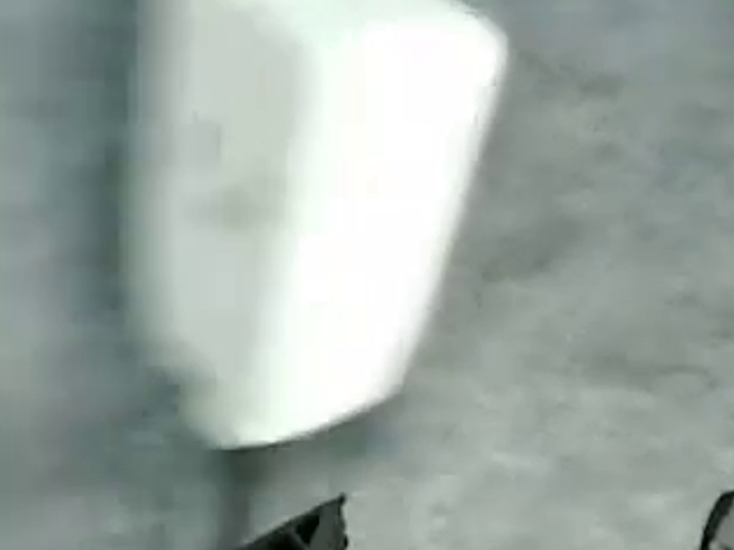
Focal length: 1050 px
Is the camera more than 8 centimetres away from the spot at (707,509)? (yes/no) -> yes
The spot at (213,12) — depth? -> 11.2 centimetres
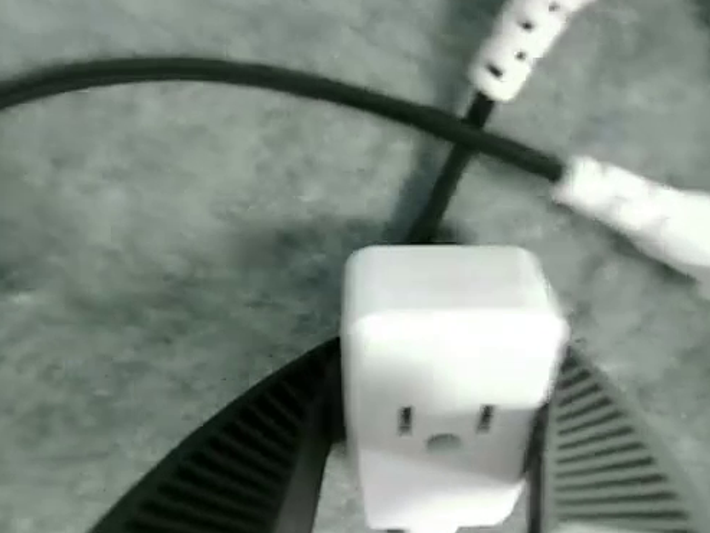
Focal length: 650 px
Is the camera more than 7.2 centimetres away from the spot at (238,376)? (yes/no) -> yes
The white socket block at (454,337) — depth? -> 8.6 centimetres
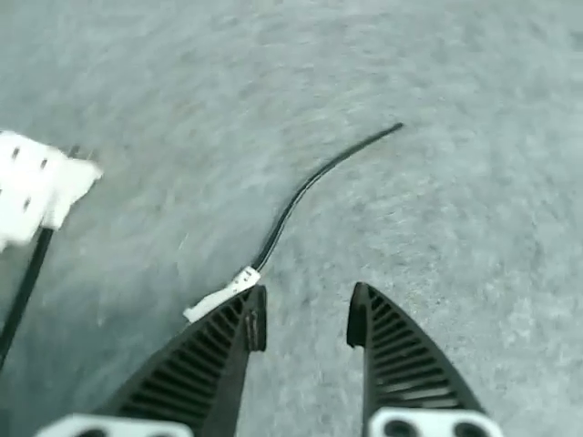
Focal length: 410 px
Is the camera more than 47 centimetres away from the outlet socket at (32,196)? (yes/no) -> no
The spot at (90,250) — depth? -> 21.8 centimetres
